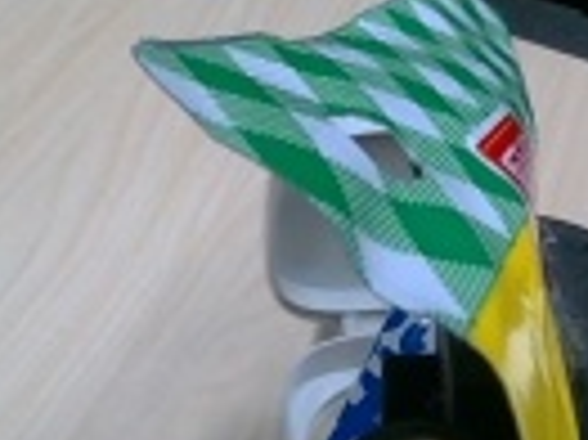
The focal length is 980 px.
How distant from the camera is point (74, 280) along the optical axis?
1.501 feet

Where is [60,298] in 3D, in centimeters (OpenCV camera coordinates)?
(-10.1, 3.5, 45.0)

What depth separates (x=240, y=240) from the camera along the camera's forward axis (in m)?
0.484

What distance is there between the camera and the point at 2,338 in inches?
17.04

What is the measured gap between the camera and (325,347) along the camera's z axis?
313 mm

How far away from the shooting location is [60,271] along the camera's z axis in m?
0.461

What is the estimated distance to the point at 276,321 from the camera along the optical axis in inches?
17.77

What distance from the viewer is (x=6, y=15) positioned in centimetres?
59.1

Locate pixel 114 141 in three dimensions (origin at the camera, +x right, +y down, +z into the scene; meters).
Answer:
(-0.091, -0.041, 0.525)

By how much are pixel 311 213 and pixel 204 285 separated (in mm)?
173

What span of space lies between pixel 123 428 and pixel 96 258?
0.094 metres

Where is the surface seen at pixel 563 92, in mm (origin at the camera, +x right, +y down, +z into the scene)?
(169, -80, 591)

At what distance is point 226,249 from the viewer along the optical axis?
480mm

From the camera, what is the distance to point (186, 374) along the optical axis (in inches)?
16.81
